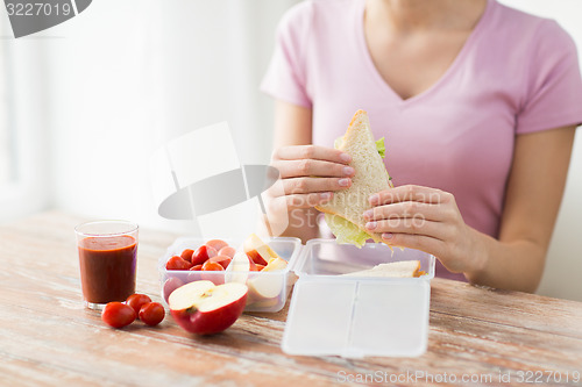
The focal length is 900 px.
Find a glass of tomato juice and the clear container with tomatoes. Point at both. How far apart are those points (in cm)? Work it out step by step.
Glass of tomato juice: pixel (107, 260), depth: about 93.7 cm
Clear container with tomatoes: pixel (231, 270), depth: about 92.1 cm
Offset across the image: about 12.9 cm
Depth offset = 93.7 - 92.1 = 1.6 cm
Distance = sqrt(offset across the image^2 + depth offset^2) = sqrt(12.9^2 + 1.6^2) = 13.0 cm
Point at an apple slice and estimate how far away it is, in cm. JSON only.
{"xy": [207, 306], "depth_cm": 86.7}
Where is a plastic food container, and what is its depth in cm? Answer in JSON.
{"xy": [357, 303], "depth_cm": 86.5}
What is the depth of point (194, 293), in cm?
88.9
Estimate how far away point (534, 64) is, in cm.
114.9
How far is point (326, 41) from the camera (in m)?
1.246
